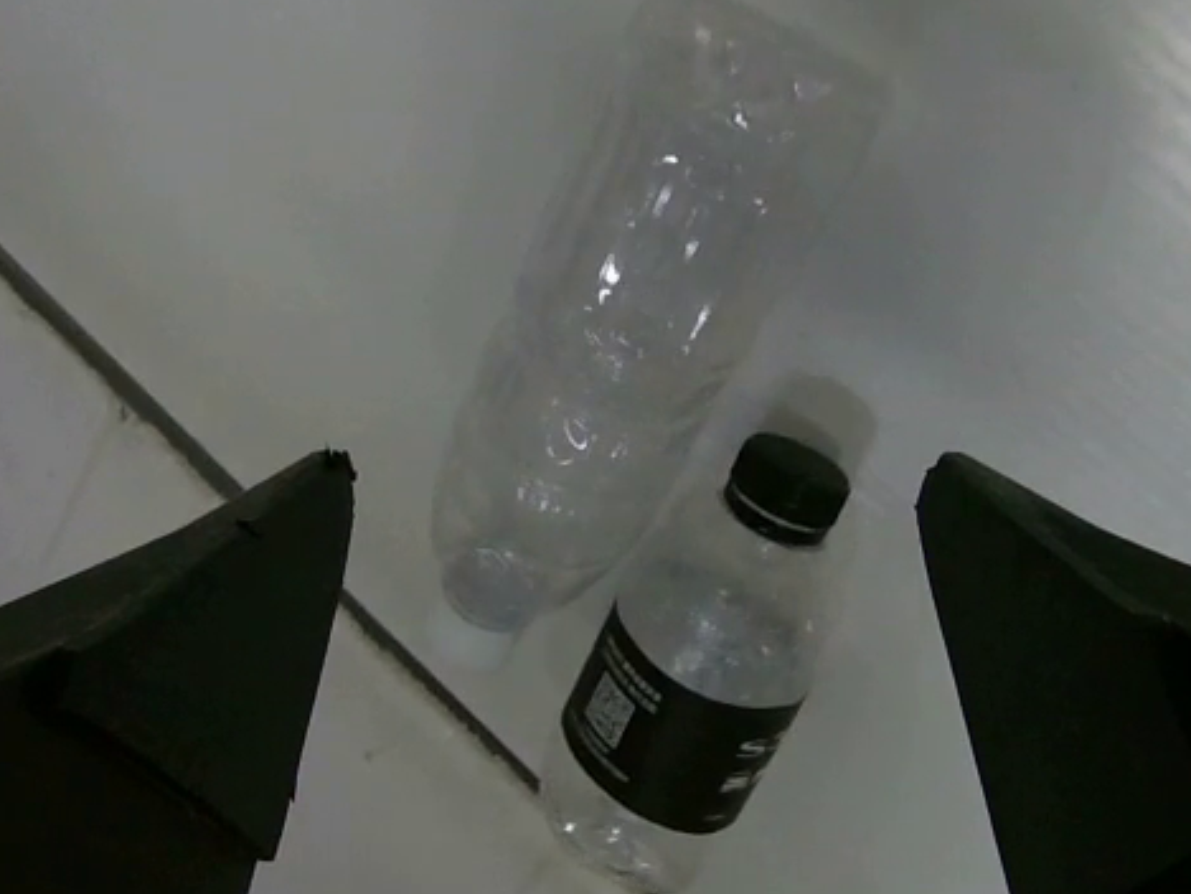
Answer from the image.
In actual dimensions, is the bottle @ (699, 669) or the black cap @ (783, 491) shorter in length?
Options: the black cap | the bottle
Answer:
the black cap
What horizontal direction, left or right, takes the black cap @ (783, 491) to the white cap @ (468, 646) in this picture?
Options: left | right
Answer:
left
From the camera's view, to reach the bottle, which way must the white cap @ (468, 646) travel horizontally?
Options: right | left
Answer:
right
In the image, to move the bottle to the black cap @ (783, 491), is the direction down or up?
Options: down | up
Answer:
up
